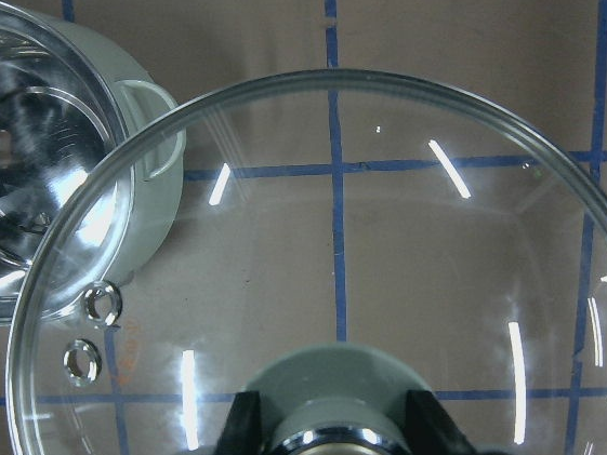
Check whether point x=91, y=356 lies at a greater depth than point x=406, y=340. Answer yes or no. no
I want to know how far point x=579, y=123 is from the camera. (Unit: cm) Round it. Reply in plain English. It's about 46 centimeters away.
how about point x=392, y=116, is it farther than 82 centimeters from the camera
Answer yes or no. no
For the log: distance between point x=322, y=61 and point x=91, y=356? (Unit: cm) Round it. Reply in plain English. Close to 33 centimeters.
